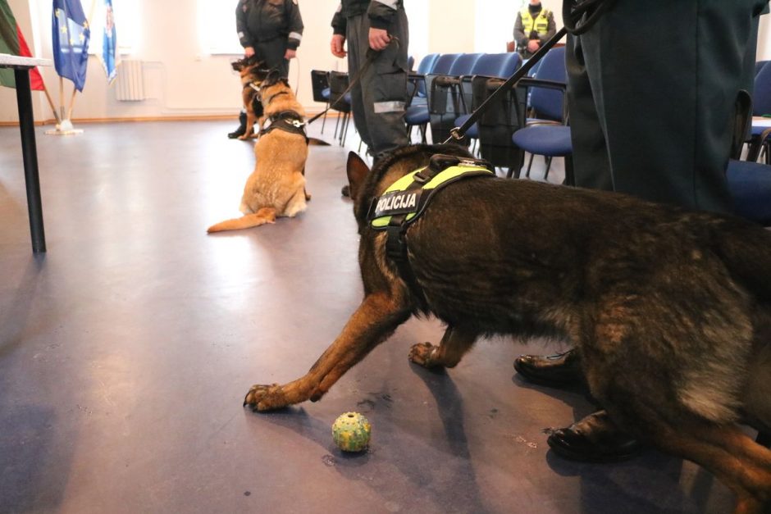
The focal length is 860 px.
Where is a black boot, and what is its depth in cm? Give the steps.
Position in the image: (594, 441)
Edges: (547, 438), (641, 445)
Size in pixels = √((641 - 547)² + (445 - 438)²) = 94 px
Real size ≈ 20.5 cm
Depth = focal length × real size / size in pixels = 860 × 20.5 / 94 = 187.6 cm
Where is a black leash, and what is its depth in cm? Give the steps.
Position in the image: (353, 80)
Edges: (309, 124), (394, 36)
Size in pixels = √((394 - 309)² + (124 - 36)²) = 122 px
Real size ≈ 49.7 cm
Depth = focal length × real size / size in pixels = 860 × 49.7 / 122 = 350.3 cm
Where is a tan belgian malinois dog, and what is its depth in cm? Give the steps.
Position in the image: (276, 160)
Edges: (262, 224), (285, 79)
Size in pixels = √((285 - 262)² + (224 - 79)²) = 147 px
Real size ≈ 63.3 cm
Depth = focal length × real size / size in pixels = 860 × 63.3 / 147 = 370.3 cm
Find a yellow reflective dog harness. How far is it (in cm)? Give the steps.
Position in the image: (418, 198)
Edges: (376, 229), (477, 159)
Size in pixels = √((477 - 376)² + (229 - 159)²) = 123 px
Real size ≈ 26.8 cm
Depth = focal length × real size / size in pixels = 860 × 26.8 / 123 = 187.4 cm
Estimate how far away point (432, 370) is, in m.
2.193
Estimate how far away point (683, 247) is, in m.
1.573
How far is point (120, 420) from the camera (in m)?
1.955
